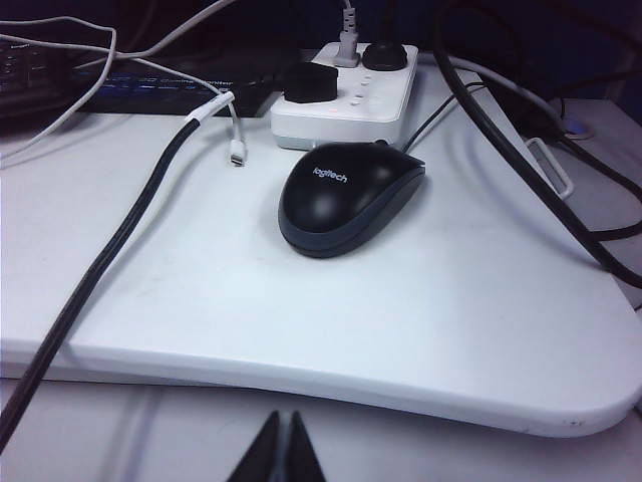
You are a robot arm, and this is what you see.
What's the range from the camera to the white power strip? Give it in millimetres.
=> 329 millimeters, roughly.
Find a black mouse and give the pixel.
=> (346, 199)
At which pixel can you see the small silver-tipped white connector, and how far away, in millimetres?
=> (238, 157), 309 millimeters
